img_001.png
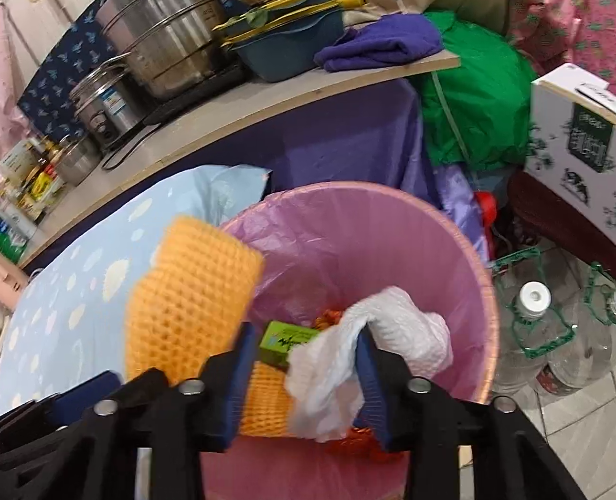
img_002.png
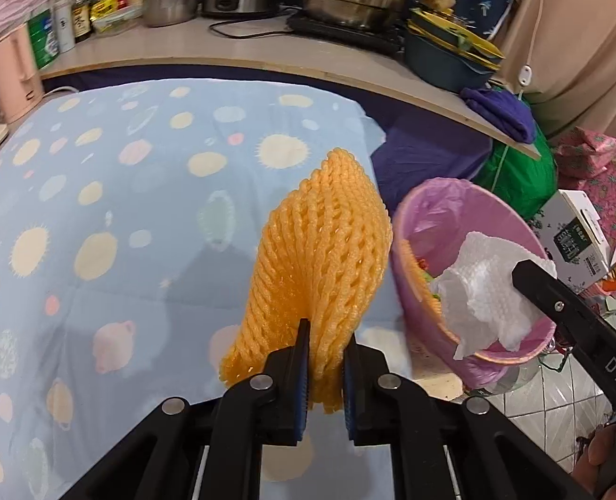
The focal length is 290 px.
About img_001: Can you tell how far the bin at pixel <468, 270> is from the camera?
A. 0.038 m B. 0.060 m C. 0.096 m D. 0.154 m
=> D
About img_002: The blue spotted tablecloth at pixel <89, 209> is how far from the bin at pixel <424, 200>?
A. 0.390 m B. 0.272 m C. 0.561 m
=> A
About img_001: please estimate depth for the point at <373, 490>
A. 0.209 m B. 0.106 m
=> B
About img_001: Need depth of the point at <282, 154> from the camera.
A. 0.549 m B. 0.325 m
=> A
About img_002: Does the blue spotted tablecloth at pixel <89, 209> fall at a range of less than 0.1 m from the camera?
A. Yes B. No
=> B
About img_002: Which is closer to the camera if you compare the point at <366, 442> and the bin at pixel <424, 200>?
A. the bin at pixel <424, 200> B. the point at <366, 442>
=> B
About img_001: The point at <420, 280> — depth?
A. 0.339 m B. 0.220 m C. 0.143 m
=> B
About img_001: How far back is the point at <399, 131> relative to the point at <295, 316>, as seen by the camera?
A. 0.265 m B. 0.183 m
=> B
